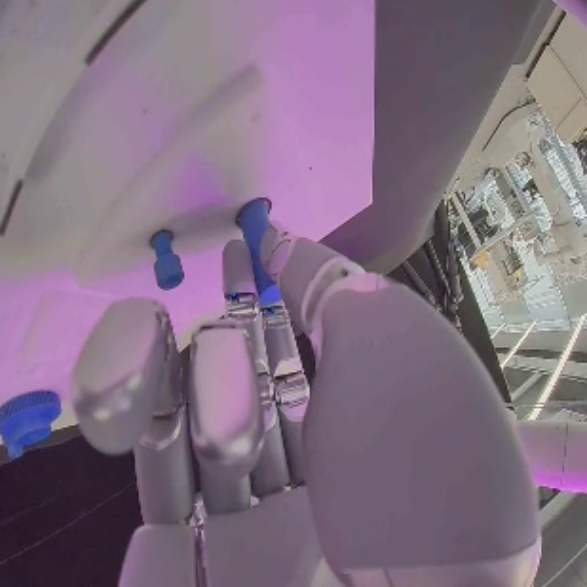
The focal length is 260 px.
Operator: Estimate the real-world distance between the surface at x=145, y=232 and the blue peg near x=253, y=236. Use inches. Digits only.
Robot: 2.1
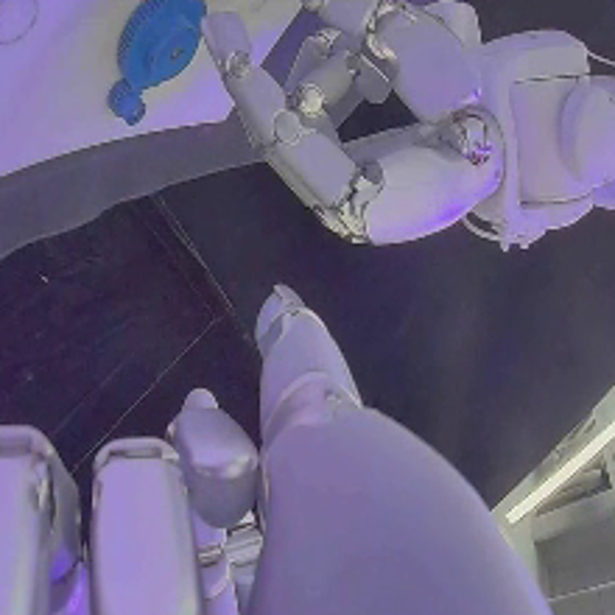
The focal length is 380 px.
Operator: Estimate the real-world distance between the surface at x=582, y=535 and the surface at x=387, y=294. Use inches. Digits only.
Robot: 97.7
